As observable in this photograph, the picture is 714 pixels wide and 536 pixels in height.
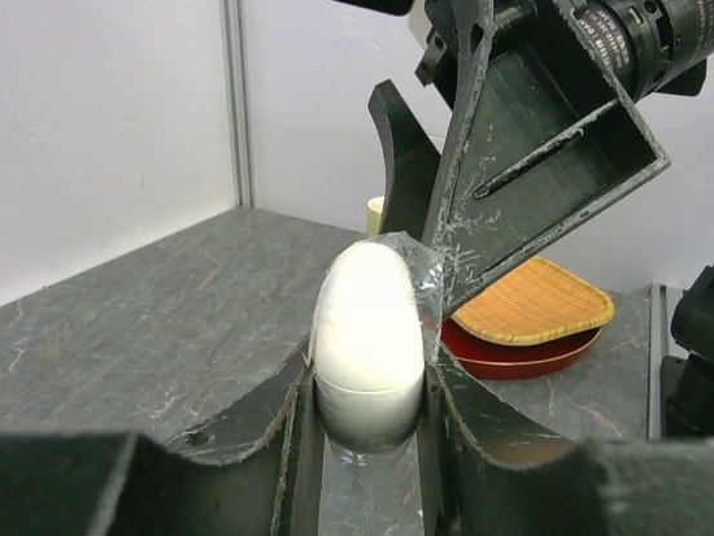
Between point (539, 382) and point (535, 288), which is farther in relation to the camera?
point (535, 288)

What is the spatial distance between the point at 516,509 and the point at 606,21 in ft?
0.669

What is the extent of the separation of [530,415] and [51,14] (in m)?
0.710

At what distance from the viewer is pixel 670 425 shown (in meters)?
0.444

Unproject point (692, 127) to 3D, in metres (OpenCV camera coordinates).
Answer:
(0.425, -0.178, 0.624)

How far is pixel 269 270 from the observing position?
724mm

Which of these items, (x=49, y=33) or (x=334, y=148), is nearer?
(x=49, y=33)

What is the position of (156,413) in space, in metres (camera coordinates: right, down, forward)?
(-0.180, 0.131, 0.461)

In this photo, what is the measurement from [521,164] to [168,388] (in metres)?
0.439

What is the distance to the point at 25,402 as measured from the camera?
46.9 cm

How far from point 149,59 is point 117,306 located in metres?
0.379

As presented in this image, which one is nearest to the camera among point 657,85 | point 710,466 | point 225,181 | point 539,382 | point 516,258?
point 710,466

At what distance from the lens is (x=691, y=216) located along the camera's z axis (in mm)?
665

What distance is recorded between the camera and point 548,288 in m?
0.644

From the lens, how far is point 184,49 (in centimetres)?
81.3

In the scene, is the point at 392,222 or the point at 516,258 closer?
the point at 516,258

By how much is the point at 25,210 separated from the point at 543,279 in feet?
2.192

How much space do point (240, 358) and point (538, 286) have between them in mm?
383

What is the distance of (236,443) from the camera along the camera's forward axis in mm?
74

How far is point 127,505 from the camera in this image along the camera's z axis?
34 millimetres

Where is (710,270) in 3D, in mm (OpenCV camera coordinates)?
(291, 2, 402)

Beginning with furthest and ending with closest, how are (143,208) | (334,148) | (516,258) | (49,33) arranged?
(334,148) → (143,208) → (49,33) → (516,258)

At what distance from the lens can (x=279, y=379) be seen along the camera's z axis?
10.8 cm
